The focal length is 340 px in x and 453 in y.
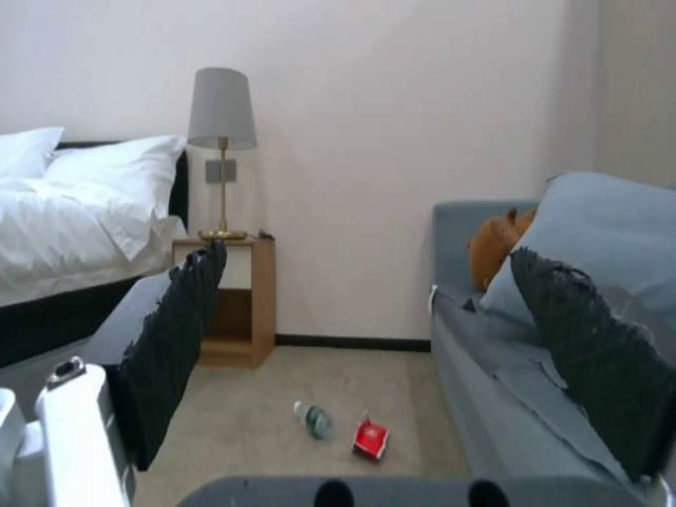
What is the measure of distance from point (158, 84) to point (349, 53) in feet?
3.560

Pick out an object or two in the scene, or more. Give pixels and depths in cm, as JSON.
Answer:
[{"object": "small bottle", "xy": [313, 417], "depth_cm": 104.7}, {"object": "red packet", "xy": [370, 437], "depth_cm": 98.9}]

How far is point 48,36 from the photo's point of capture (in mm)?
1987

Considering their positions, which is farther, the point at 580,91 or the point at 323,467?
the point at 580,91

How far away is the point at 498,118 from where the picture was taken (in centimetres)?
168.7

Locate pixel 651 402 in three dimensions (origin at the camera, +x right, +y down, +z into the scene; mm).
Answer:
(68, 24, 73)

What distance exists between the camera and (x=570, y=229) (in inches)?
27.87

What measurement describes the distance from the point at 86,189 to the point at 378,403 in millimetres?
1242

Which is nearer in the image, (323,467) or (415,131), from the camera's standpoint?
(323,467)

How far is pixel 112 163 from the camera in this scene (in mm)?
1686

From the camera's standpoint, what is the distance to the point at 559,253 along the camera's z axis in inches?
27.05

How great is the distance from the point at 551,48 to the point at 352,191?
109.2 cm

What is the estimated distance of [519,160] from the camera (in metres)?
1.678

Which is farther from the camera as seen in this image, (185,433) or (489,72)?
(489,72)

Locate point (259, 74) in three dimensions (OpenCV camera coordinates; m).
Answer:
(-0.419, -0.733, 1.847)

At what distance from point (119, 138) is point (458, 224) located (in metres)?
1.913

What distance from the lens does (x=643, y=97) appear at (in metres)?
1.340

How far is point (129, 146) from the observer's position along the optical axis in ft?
5.816
